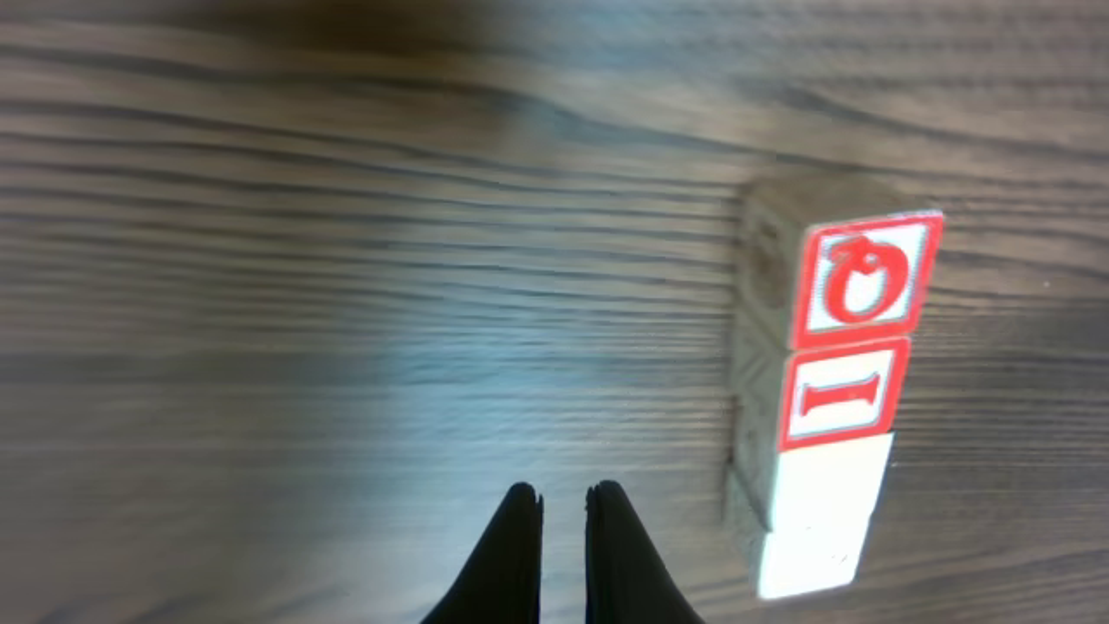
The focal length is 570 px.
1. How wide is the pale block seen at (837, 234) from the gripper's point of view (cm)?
~4.4 cm.
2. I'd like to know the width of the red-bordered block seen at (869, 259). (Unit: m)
~0.029 m.
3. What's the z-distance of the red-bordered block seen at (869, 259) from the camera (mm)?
~116 mm.
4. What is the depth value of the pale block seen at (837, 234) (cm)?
~11.3 cm.
